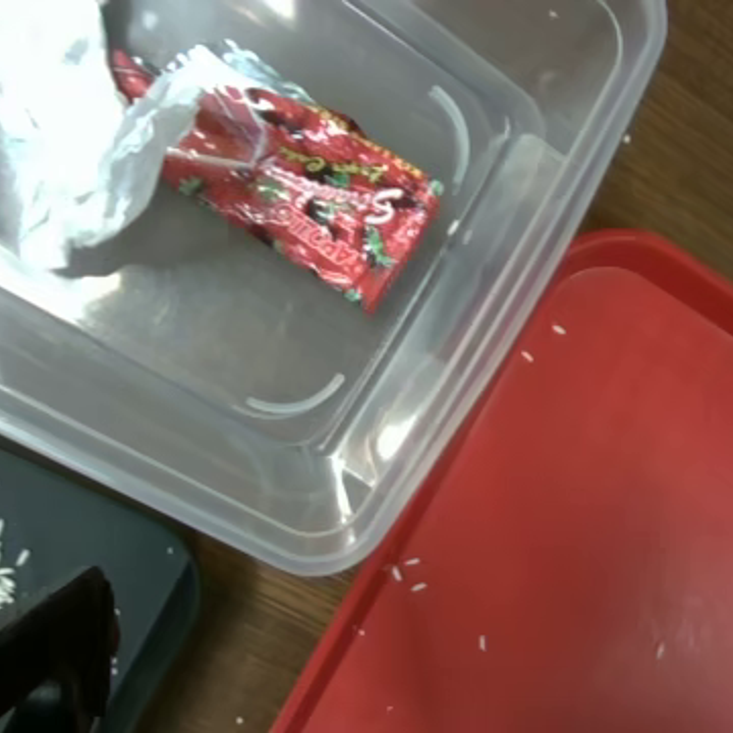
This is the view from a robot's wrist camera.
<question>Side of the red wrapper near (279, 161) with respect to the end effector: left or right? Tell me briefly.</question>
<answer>The red wrapper near (279, 161)? left.</answer>
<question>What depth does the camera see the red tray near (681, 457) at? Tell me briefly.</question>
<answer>That's 29.6 centimeters.</answer>
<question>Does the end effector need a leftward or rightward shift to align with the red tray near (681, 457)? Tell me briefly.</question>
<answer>Hmm, right.</answer>
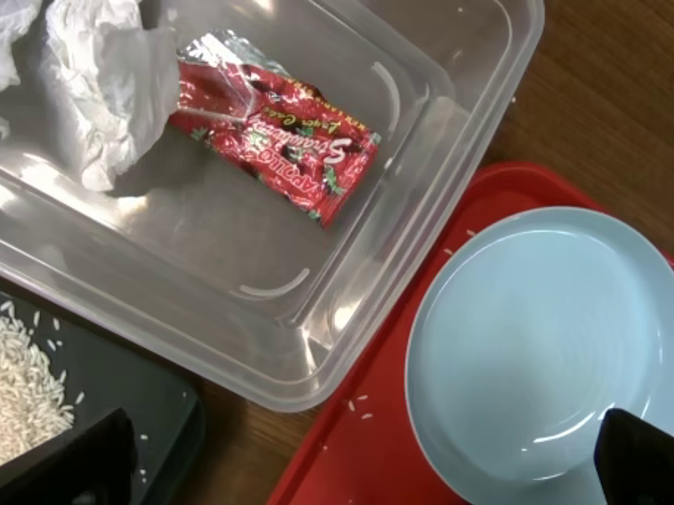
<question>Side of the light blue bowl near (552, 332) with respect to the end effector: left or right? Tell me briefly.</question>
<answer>The light blue bowl near (552, 332)? right.</answer>
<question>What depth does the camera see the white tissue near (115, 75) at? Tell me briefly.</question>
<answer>That's 21.5 centimeters.</answer>
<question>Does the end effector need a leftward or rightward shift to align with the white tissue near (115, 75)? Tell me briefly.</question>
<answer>Hmm, left.</answer>
